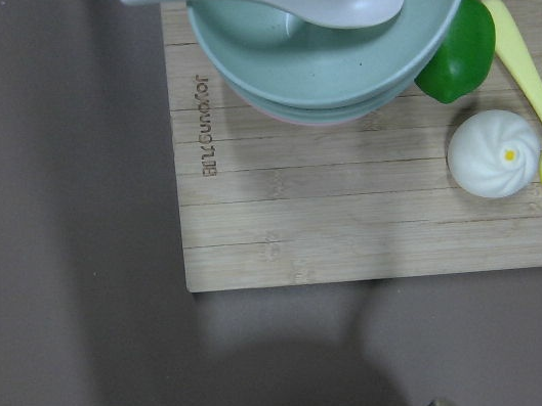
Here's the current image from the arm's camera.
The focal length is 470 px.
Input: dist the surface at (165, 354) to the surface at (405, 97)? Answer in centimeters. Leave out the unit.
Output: 25.7
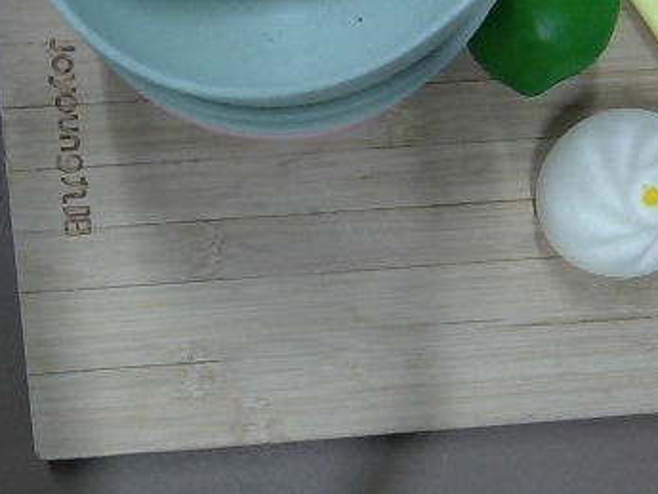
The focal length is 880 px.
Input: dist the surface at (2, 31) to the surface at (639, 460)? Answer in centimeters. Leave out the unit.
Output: 28.9
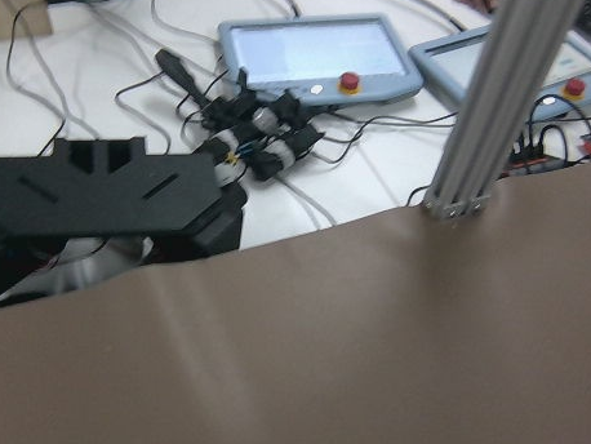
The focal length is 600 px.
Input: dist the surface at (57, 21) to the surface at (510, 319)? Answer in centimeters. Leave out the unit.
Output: 78.6
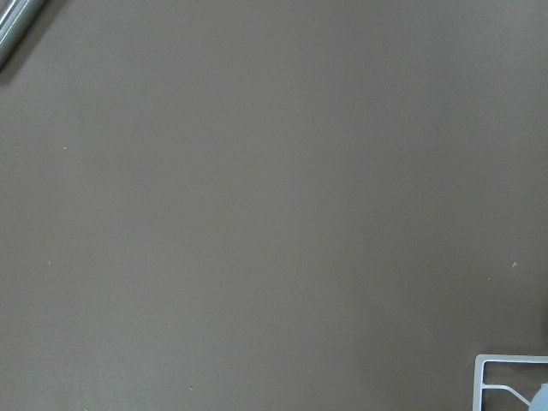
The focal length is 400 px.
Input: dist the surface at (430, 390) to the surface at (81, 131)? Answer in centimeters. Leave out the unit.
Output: 43.2
